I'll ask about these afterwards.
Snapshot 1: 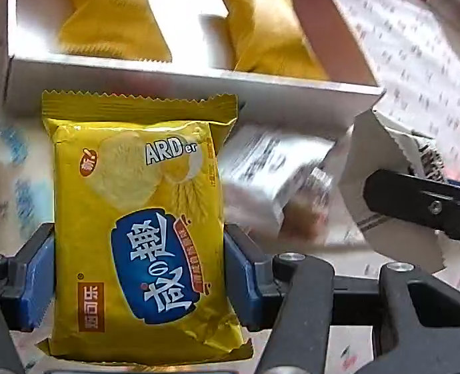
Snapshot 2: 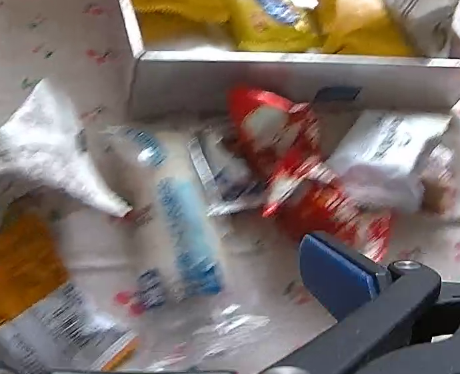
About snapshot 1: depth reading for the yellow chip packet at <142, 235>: 13.9 cm
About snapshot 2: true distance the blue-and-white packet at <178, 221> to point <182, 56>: 8.2 cm
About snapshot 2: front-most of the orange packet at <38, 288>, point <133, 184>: the orange packet at <38, 288>
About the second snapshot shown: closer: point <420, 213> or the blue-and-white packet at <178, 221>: the blue-and-white packet at <178, 221>
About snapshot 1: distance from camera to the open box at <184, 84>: 26.7 cm
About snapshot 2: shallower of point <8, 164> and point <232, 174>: point <8, 164>
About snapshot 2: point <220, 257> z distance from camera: 21.8 cm
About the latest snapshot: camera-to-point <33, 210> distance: 19.6 cm
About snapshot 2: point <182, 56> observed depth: 23.7 cm
